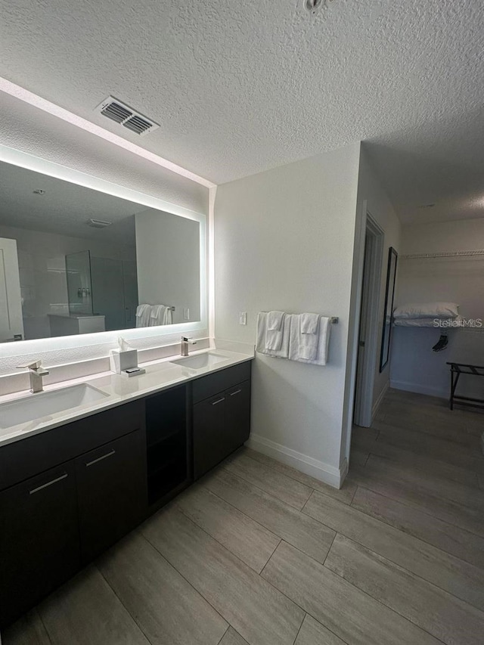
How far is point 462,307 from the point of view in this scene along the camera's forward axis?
138 inches

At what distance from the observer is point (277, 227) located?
2.11 meters

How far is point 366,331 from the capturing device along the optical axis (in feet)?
8.90

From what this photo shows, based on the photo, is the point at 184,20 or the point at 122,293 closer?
the point at 184,20

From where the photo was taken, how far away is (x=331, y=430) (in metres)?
1.97

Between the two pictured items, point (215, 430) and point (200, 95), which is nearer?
point (200, 95)

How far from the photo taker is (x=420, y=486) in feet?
6.51

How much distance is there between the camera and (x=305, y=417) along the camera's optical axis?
2.09 meters

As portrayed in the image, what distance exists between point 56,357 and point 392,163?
8.99 ft

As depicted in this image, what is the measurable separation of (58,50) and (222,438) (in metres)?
2.38

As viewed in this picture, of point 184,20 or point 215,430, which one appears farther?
point 215,430

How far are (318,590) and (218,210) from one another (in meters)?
2.74

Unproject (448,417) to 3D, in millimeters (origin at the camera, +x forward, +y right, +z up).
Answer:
(3090, 2460, -1124)

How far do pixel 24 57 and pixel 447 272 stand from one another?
4529 millimetres

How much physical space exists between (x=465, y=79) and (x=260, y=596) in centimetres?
260

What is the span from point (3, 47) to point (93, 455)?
181 cm

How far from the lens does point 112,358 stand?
1.85m

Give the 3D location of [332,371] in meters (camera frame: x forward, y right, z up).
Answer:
(1.92, 0.67, -0.36)

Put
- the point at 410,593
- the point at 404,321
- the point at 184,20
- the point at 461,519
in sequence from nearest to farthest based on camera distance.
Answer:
the point at 184,20, the point at 410,593, the point at 461,519, the point at 404,321

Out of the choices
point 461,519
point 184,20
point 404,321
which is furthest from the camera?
point 404,321

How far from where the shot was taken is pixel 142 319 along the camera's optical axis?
212 centimetres

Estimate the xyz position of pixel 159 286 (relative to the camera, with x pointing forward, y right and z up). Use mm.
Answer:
(2205, -703, 302)

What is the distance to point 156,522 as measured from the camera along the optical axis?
1645 mm
